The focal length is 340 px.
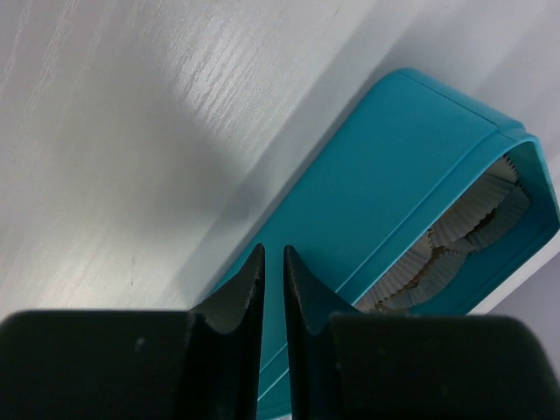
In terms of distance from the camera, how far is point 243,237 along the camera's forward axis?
0.549 ft

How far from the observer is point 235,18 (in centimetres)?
10.2

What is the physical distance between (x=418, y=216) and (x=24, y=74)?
0.401 feet

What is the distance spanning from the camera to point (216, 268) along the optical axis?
17.2 cm

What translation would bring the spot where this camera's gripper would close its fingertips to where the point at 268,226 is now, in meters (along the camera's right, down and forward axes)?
(-0.003, -0.011, 0.016)

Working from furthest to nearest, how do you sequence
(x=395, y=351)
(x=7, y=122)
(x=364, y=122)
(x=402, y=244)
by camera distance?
1. (x=364, y=122)
2. (x=402, y=244)
3. (x=7, y=122)
4. (x=395, y=351)

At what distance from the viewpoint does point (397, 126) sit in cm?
13.0

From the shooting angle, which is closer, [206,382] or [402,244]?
[206,382]

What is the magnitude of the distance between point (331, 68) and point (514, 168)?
128 millimetres

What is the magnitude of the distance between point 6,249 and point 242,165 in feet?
0.282

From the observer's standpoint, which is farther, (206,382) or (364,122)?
(364,122)

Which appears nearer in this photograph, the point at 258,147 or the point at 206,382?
the point at 206,382

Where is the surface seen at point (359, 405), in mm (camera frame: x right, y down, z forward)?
(7, 17, 30)

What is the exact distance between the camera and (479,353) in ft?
0.106

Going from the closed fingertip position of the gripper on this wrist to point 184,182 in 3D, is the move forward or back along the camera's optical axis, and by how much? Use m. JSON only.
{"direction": "back", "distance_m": 0.019}

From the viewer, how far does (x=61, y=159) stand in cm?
10.3

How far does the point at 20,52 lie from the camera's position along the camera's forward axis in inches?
3.26

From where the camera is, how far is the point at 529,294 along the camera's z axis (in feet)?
2.433

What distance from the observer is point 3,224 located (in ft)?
0.352

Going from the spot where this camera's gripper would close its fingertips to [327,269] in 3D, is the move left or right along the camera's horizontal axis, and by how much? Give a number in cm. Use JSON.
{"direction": "right", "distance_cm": 2.2}

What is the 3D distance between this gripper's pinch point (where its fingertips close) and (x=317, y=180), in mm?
37

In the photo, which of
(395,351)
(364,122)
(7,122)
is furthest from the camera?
(364,122)

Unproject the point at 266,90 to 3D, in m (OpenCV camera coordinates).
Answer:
(-0.005, -0.043, 0.122)

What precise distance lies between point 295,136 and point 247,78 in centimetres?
3.5

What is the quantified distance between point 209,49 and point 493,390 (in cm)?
10.7

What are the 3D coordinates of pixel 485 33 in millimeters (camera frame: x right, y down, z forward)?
(95, -83, 159)

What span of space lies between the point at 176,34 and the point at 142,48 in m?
0.010
